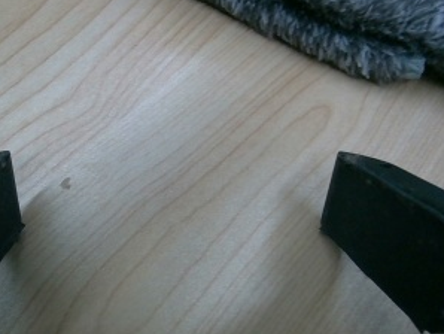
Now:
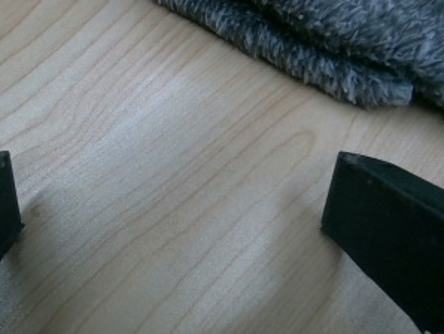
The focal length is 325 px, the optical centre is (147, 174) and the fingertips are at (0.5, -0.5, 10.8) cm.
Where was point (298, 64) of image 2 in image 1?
[313, 42]
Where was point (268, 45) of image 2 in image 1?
[284, 24]
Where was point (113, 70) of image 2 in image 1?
[134, 51]
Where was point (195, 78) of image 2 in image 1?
[213, 57]
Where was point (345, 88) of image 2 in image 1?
[359, 63]
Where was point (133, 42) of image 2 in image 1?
[151, 24]
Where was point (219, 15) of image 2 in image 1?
out of view
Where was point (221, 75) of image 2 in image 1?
[238, 54]
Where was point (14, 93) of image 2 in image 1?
[38, 73]
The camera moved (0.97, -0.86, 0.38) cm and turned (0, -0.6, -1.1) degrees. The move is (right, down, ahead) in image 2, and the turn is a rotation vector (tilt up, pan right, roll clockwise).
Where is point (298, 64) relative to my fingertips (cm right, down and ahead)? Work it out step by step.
In image 1: (313, 42)
Lens distortion: small
Without the rotation = (313, 42) rotated by (0, 0.6, 1.1) degrees = (320, 45)
Disparity in x = 320 - 298 = 22 px
Pixels from centre = 320 - 147 = 173 px
Depth = (focal length · move right - pixels from centre · move ahead) / disparity = (325 · 0.97 - 173 · 0.38) / 22 = (315.25 - 65.74) / 22 = 249.51 / 22 = 11.3 cm
Right of the camera = (x - centre x) · depth / focal length = (298 - 147) · 11.3 / 325 = 5.3 cm
Down from the camera = (y - centre y) · depth / focal length = (64 - 174) · 11.3 / 325 = -3.8 cm
From the fingertips = (right, down, depth) - fingertips = (5.3, -3.8, 11.3) - (0.5, -0.5, 10.8) = (4.8, -3.3, 0.5) cm
Is that point where the fingertips would close? no
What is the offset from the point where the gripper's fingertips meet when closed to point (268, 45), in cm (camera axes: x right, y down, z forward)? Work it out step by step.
In image 1: (284, 24)
Lens distortion: small
Without the rotation = (284, 24) rotated by (0, 0.6, 1.1) degrees = (291, 26)
Disparity in x = 291 - 268 = 23 px
Pixels from centre = 291 - 147 = 144 px
Depth = (focal length · move right - pixels from centre · move ahead) / disparity = (325 · 0.97 - 144 · 0.38) / 23 = (315.25 - 54.72) / 23 = 260.53 / 23 = 11.3 cm
Right of the camera = (x - centre x) · depth / focal length = (268 - 147) · 11.3 / 325 = 4.2 cm
Down from the camera = (y - centre y) · depth / focal length = (45 - 174) · 11.3 / 325 = -4.5 cm
From the fingertips = (right, down, depth) - fingertips = (4.2, -4.5, 11.3) - (0.5, -0.5, 10.8) = (3.7, -4.0, 0.5) cm
Is that point where the fingertips would close? no
